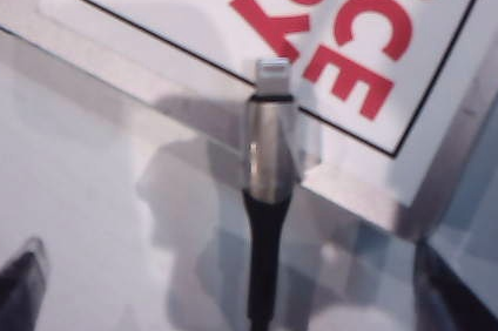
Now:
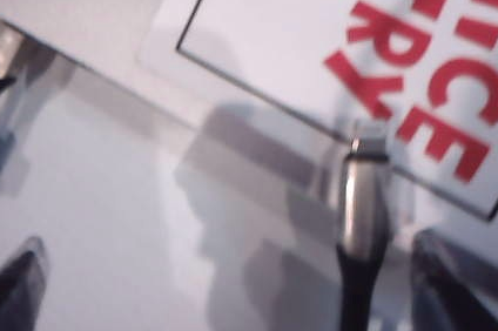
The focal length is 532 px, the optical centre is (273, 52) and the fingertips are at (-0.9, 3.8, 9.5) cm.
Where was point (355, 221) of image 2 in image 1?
[259, 163]
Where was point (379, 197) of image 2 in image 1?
[282, 137]
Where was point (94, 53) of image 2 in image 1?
out of view
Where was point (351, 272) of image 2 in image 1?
[257, 219]
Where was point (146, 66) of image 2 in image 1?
[49, 17]
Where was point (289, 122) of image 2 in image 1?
[197, 68]
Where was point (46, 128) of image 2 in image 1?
out of view
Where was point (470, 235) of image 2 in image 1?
[376, 173]
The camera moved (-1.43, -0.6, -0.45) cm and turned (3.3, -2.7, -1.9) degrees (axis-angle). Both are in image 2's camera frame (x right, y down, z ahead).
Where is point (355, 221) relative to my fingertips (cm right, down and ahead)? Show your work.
Same point in image 1: (259, 163)
Lens distortion: small
With the camera's turn undone = (259, 163) rotated by (-3.3, 2.7, 1.9) degrees = (280, 195)
Shift in x = 280 - 355 = -75 px
Pixels from centre = 280 - 273 = 7 px
Depth = (focal length * move right - pixels from centre * move ahead) / shift = (532 * (-1.43) - 7 * (-0.45)) / (-75) = (-760.76 - (-3.15)) / (-75) = -757.61 / (-75) = 10.1 cm
Right of the camera = (x - centre x) * depth / focal length = (355 - 273) * 10.1 / 532 = 1.6 cm
Down from the camera = (y - centre y) * depth / focal length = (221 - 52) * 10.1 / 532 = 3.2 cm
Offset = (right, down, depth) - fingertips = (1.6, 3.2, 10.1) - (-0.9, 3.8, 9.5) = (2.5, -0.6, 0.6) cm
Between the fingers? maybe
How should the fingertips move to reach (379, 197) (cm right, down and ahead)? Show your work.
Same point in image 1: (282, 137)
Lens distortion: small
With the camera's turn undone = (282, 137) rotated by (-3.3, 2.7, 1.9) degrees = (304, 170)
Shift in x = 304 - 379 = -75 px
Pixels from centre = 304 - 273 = 31 px
Depth = (focal length * move right - pixels from centre * move ahead) / shift = (532 * (-1.43) - 31 * (-0.45)) / (-75) = (-760.76 - (-13.95)) / (-75) = -746.81 / (-75) = 10.0 cm
Right of the camera = (x - centre x) * depth / focal length = (379 - 273) * 10.0 / 532 = 2.0 cm
Down from the camera = (y - centre y) * depth / focal length = (197 - 52) * 10.0 / 532 = 2.7 cm
Offset = (right, down, depth) - fingertips = (2.0, 2.7, 10.0) - (-0.9, 3.8, 9.5) = (2.9, -1.1, 0.5) cm
Between the fingers? maybe
